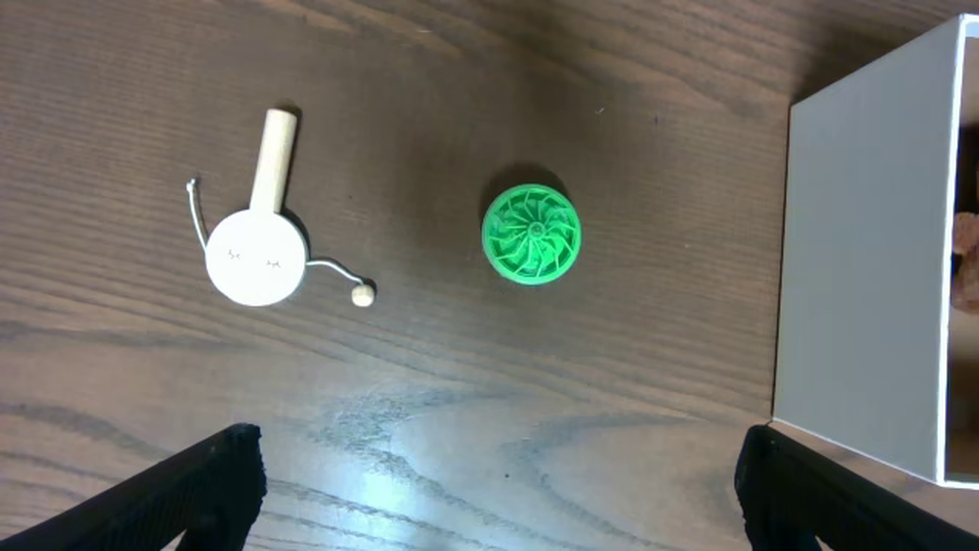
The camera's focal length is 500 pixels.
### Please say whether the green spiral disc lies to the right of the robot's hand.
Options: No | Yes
Yes

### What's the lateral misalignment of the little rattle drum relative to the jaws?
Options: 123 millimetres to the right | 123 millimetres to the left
123 millimetres to the left

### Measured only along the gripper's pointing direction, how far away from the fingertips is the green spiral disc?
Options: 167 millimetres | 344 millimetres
167 millimetres

